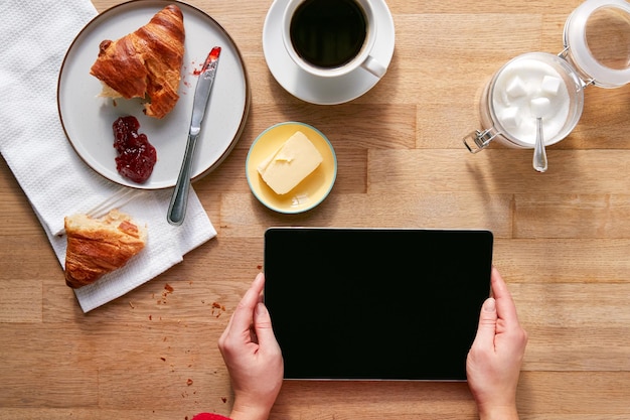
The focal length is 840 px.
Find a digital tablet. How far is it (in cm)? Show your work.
Pixel: (376, 300)
Endpoints: (266, 302), (487, 296)
Size in the image = √((487 - 266)² + (302 - 296)²) = 221 px
Physical size ≈ 24.8 cm
Distance from the camera = focal length · physical size / size in the image = 840 · 24.8 / 221 = 94.3 cm
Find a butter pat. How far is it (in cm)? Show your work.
Pixel: (290, 163)
Endpoints: (267, 183), (312, 143)
Size in the image = √((312 - 267)² + (183 - 143)²) = 60 px
Physical size ≈ 6.7 cm
Distance from the camera = focal length · physical size / size in the image = 840 · 6.7 / 60 = 93.8 cm
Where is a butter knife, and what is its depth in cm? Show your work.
Pixel: (192, 137)
Endpoints: (172, 224), (216, 46)
Size in the image = √((216 - 172)² + (224 - 46)²) = 183 px
Physical size ≈ 20.4 cm
Distance from the camera = focal length · physical size / size in the image = 840 · 20.4 / 183 = 93.6 cm
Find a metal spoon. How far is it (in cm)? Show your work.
Pixel: (539, 148)
Endpoints: (538, 117), (539, 171)
Size in the image = √((539 - 538)² + (171 - 117)²) = 54 px
Physical size ≈ 5.8 cm
Distance from the camera = focal length · physical size / size in the image = 840 · 5.8 / 54 = 90.2 cm
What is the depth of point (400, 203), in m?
0.963
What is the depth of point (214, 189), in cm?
96.4
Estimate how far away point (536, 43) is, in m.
0.955
